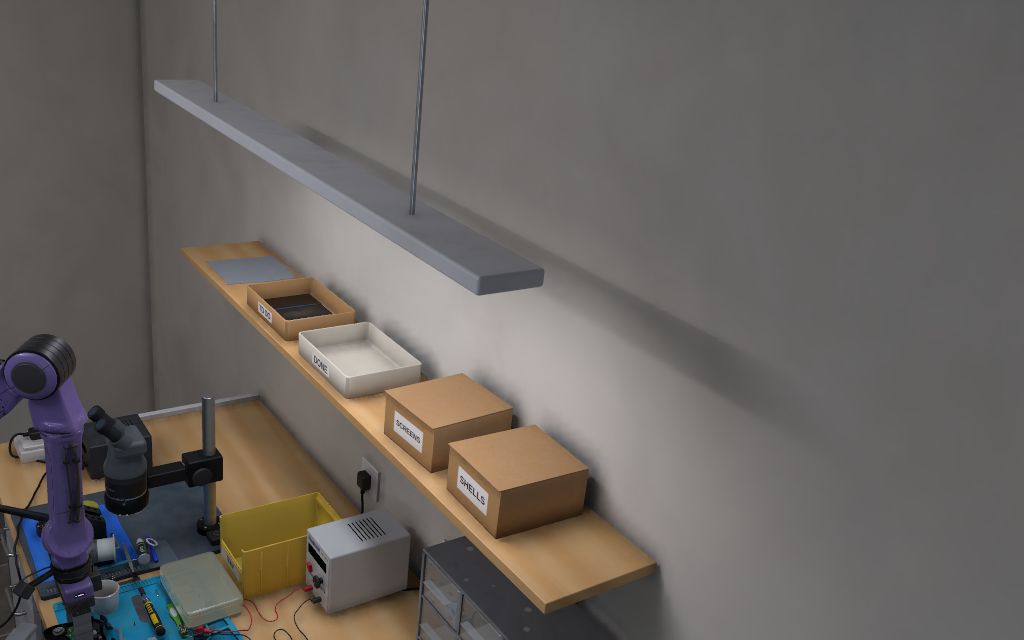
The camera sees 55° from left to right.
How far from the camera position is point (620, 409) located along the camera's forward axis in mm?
1544

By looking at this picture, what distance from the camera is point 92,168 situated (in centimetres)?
349.6

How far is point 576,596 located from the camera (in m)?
1.430

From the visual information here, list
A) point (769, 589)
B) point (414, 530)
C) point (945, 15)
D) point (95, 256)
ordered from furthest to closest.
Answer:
1. point (95, 256)
2. point (414, 530)
3. point (769, 589)
4. point (945, 15)

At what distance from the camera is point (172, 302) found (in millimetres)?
3553

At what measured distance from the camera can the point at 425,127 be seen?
1.919m

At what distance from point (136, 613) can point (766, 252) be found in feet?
4.893

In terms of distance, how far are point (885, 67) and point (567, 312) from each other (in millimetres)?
683

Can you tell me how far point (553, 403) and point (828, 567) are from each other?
0.581 metres

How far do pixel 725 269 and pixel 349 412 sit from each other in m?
0.847

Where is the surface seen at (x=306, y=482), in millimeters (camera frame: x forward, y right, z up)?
(2518, -531, -420)

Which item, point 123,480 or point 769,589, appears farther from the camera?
point 123,480

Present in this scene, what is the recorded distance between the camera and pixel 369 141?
6.956 feet

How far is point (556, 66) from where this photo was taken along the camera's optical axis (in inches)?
61.40

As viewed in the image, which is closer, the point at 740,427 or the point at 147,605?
the point at 740,427

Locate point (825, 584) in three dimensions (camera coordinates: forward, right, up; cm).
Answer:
(125.4, 40.4, -34.0)

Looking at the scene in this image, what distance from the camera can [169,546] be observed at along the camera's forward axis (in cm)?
219.3

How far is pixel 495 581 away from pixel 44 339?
877 mm

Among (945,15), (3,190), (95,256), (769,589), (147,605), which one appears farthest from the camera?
(95,256)

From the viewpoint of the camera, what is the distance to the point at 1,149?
330.6cm

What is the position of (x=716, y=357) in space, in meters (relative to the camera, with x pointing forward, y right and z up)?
(1.358, 0.285, -0.052)

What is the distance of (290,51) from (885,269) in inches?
67.57

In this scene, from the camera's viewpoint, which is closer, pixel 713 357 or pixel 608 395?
pixel 713 357
